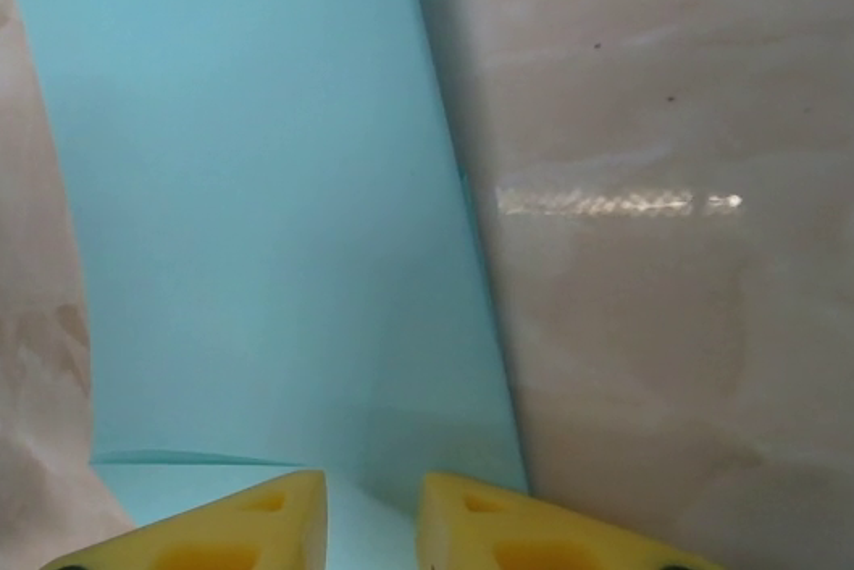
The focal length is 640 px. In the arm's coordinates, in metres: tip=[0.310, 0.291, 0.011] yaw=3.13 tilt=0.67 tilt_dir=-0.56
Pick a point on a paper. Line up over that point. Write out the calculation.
Paper: at (289, 302)
Going straight down, the gripper lands at: (395, 488)
Error right in the picture ≈ -0.020 m
Error up in the picture ≈ 0.027 m
Picture right, in the arm's axes = (cos(yaw), sin(yaw)) = (cos(3.13), sin(3.13)) = (-1.000, 0.012)
Picture up, in the arm's axes = (-sin(yaw), cos(yaw)) = (-0.012, -1.000)
Move = error right × picture right + error up × picture up = -0.020 × (-1.000, 0.012) + 0.027 × (-0.012, -1.000) = (0.020, -0.027) m
Goal = tip + move = (0.310, 0.291) + (0.020, -0.027) = (0.330, 0.264) m
Distance to move = √(0.020² + (-0.027)²) = 0.034 m
Lined up to begin with (within 0.02 m)? 0.034 ≥ 0.02, so no
